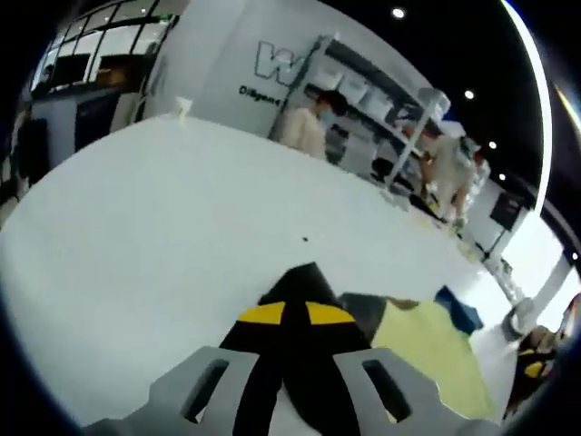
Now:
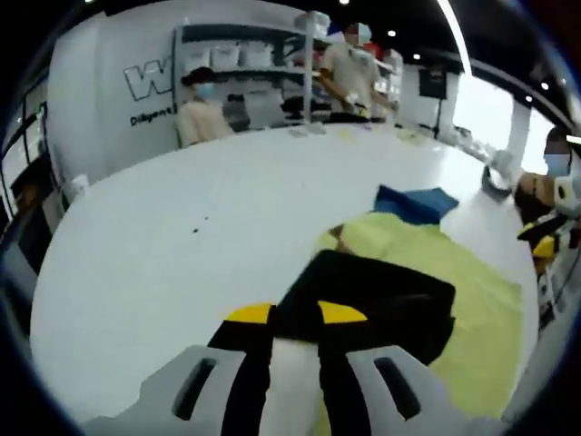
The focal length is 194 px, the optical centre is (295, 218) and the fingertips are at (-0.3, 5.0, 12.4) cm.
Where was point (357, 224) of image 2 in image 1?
[427, 308]
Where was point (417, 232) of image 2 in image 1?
[455, 333]
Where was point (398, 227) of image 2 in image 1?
[448, 324]
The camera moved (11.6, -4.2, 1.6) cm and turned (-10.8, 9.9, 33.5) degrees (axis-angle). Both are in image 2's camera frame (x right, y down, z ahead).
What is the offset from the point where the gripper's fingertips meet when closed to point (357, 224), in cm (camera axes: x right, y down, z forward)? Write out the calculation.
In image 1: (427, 308)
Lens distortion: too large to triangulate
Depth by eye: about 26.7 cm
Right of the camera: about 8.9 cm
Down from the camera: about 1.0 cm
From the fingertips = (right, down, depth) - fingertips = (8.9, 1.0, 26.7) - (-0.3, 5.0, 12.4) = (9.2, -4.0, 14.3) cm
Is that point where the fingertips would close? no
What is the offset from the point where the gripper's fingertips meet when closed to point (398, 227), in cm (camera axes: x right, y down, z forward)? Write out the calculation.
In image 1: (448, 324)
Lens distortion: large, but it has little effect on this depth
With the camera's turn undone = (448, 324) rotated by (10.8, -9.9, -33.5) degrees = (414, 198)
Parallax in y = 198 - 227 = -29 px
Pixels from centre = 198 - 218 = -20 px
Depth = (focal length * move down - pixels from centre * move ahead) / parallax = (194 * (-4.2) - (-20) * 1.6) / (-29) = (-814.8 - (-32)) / (-29) = -782.8 / (-29) = 27.0 cm
Right of the camera: about 16.2 cm
Down from the camera: about 1.5 cm
From the fingertips = (right, down, depth) - fingertips = (16.2, 1.5, 27.0) - (-0.3, 5.0, 12.4) = (16.5, -3.5, 14.6) cm
Is that point where the fingertips would close? no
